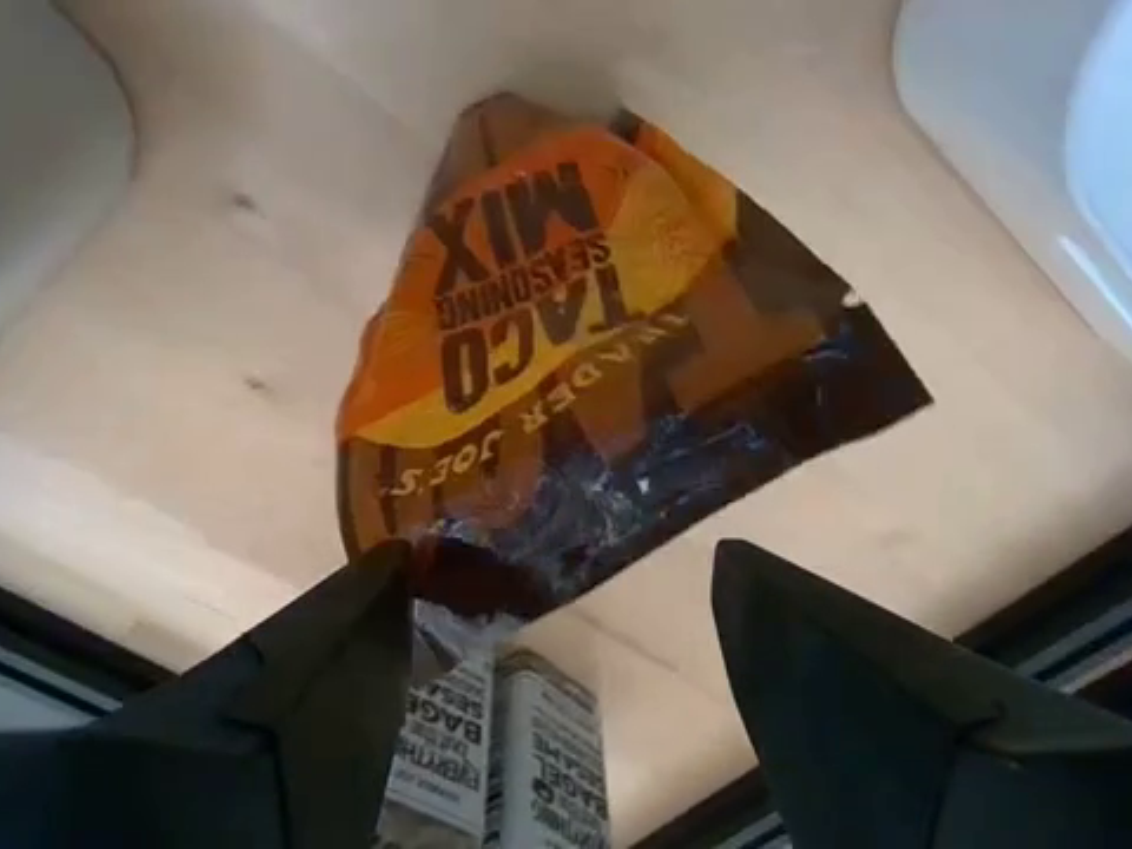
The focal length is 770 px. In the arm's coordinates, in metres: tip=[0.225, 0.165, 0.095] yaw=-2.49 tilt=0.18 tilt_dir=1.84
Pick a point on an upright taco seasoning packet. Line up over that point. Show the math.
Upright taco seasoning packet: pixel (595, 376)
Where the gripper would land: (574, 312)
Gap right in the image ≈ 0.002 m
Gap up in the image ≈ 0.025 m (measured parallel to the ground, though from here the point appears below the landing spot)
Image right, in the arm's axes = (cos(yaw), sin(yaw)) = (cos(-2.49), sin(-2.49)) = (-0.795, -0.606)
Image up, in the arm's axes = (-sin(yaw), cos(yaw)) = (0.606, -0.795)
Move = gap right × image right + gap up × image up = 0.002 × (-0.795, -0.606) + 0.025 × (0.606, -0.795) = (0.014, -0.021) m
New position = tip + move = (0.225, 0.165) + (0.014, -0.021) = (0.239, 0.144) m
Distance to move = √(0.014² + (-0.021)²) = 0.025 m
Lined up to begin with (within 0.02 m)? 0.025 ≥ 0.02, so no
